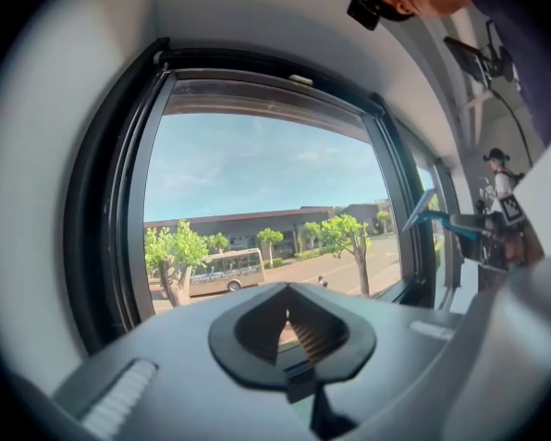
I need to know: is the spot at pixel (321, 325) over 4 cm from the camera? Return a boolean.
True
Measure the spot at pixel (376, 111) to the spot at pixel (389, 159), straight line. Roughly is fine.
Around 22 cm
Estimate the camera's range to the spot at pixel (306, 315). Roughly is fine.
Around 8 cm
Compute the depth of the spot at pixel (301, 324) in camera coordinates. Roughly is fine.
Around 9 cm
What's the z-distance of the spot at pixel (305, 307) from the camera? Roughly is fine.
Around 8 cm
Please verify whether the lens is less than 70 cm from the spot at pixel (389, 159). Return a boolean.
True
